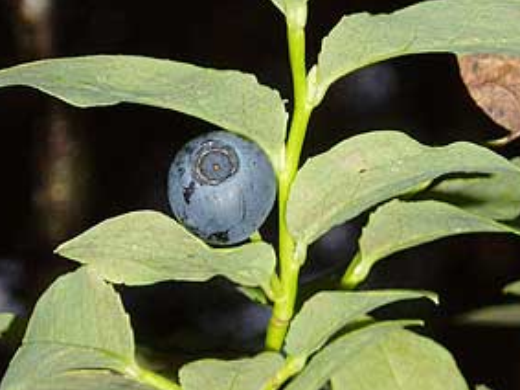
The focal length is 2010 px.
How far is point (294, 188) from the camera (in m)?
0.137
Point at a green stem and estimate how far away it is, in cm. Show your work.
Location: (283, 195)
Edges: (276, 350), (302, 26)
Size in the image = √((302 − 276)² + (350 − 26)²) = 325 px
Real size ≈ 2.3 cm
Distance = focal length × real size / size in the image = 2010 × 2.3 / 325 = 14.2 cm
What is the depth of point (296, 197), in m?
0.137
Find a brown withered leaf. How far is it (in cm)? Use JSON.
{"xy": [513, 87], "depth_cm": 15.6}
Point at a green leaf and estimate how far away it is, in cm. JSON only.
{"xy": [157, 91], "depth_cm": 13.4}
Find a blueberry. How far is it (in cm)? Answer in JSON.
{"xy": [221, 186], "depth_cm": 15.0}
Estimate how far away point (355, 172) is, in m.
0.136
